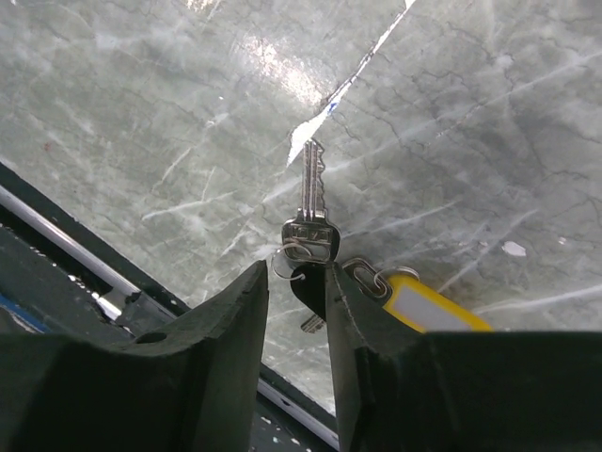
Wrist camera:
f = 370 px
Input: After turning the picture upside down, would the yellow tag @ [415, 303] end up nearer the top edge than the silver-bladed key @ [310, 230]?
Output: yes
Input: If the yellow tag @ [415, 303] were mistakenly moved to exactly where the silver-bladed key @ [310, 230] is, would it shift to the right or left?
Output: left
Input: If the photo is rotated 90 degrees clockwise, which ends up farther left: the silver key blade @ [312, 209] or the yellow tag @ [415, 303]?
Output: the yellow tag
Input: Which way, right or left, would the silver key blade @ [312, 209] travel in the picture if someone kicked it straight away from the yellow tag @ [415, 303]?
Output: left
